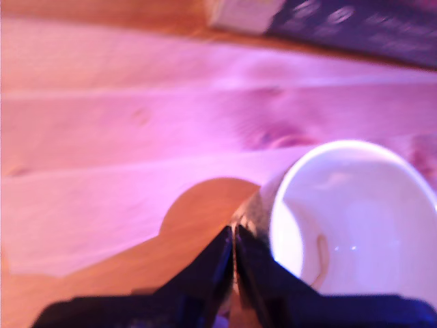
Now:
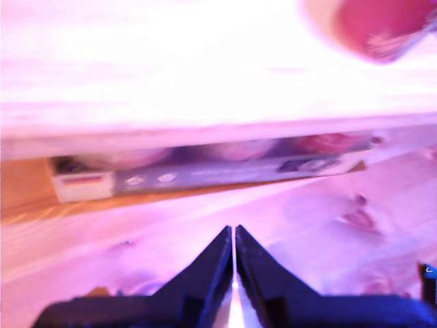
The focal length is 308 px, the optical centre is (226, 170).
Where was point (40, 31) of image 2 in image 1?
out of view
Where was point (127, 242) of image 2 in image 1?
[273, 88]
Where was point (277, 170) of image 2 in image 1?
out of view
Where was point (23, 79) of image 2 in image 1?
out of view
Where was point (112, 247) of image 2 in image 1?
[258, 89]
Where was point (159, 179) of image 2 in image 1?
[328, 16]
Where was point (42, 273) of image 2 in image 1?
[189, 94]
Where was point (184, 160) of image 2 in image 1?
out of view
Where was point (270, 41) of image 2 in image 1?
out of view
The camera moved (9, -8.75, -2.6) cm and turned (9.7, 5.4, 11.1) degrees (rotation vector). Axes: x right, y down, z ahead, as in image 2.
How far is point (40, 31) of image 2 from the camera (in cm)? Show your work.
In image 1: out of view, so can't triangulate
Estimated depth ~ 16.8 cm
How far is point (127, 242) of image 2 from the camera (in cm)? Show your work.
In image 1: (273, 88)
Lens distortion: small
Without the rotation = (273, 88) rotated by (-9.7, -5.4, -11.1) degrees = (232, 138)
Parallax in x = 232 - 127 = 105 px
Pixels from centre = 232 - 226 = 6 px
Depth = (focal length * move right - pixels from centre * move ahead) / parallax = (308 * 9 - 6 * (-2.6)) / 105 = (2772 - (-15.6)) / 105 = 2787.6 / 105 = 26.5 cm
